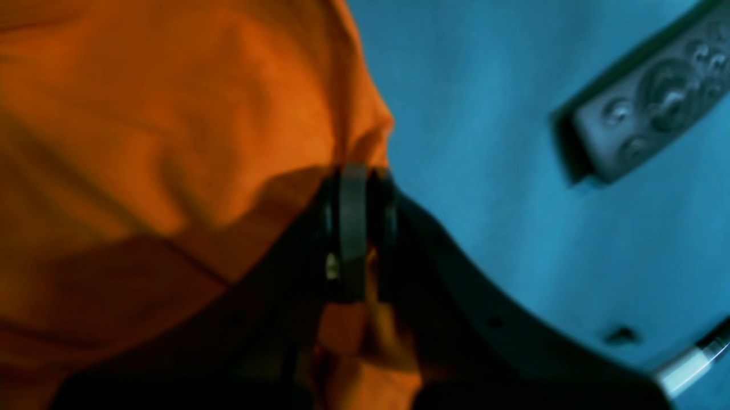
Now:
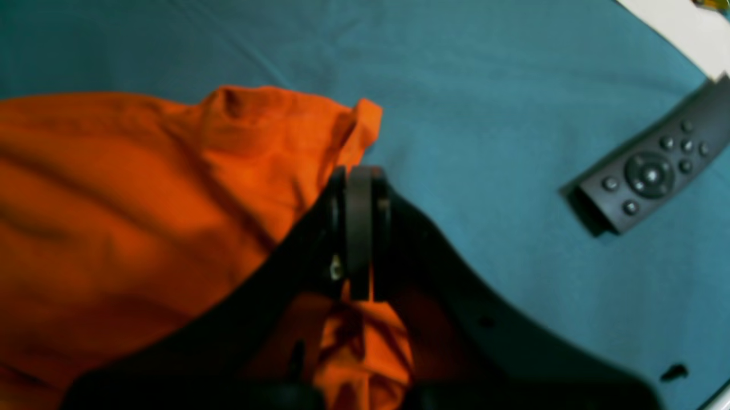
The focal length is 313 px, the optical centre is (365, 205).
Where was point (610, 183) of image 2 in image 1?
[618, 109]
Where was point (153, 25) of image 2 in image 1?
out of view
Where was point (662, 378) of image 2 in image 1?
[607, 341]
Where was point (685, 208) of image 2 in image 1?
[694, 142]
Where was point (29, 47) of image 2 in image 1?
out of view
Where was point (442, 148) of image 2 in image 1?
[374, 40]
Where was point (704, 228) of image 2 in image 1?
[706, 168]
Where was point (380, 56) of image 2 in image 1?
out of view
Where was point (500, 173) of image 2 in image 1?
[462, 86]
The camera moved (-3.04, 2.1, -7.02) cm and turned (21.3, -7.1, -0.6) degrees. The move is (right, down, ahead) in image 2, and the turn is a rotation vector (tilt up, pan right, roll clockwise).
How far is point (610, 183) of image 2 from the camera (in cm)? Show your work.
In image 1: (618, 109)
Lens distortion: small
Without the rotation = (618, 109) rotated by (-21.3, 7.1, 0.6) degrees = (676, 227)
Shift in x = 676 - 610 = 66 px
Pixels from centre = 676 - 365 = 311 px
Depth = (focal length * move right - pixels from centre * move ahead) / shift = (313 * (-3.04) - 311 * (-7.02)) / 66 = (-951.52 - (-2183.22)) / 66 = 1231.7 / 66 = 18.7 cm
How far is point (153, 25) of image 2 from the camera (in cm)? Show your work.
In image 1: out of view, so can't triangulate
Estimated depth: about 21.3 cm
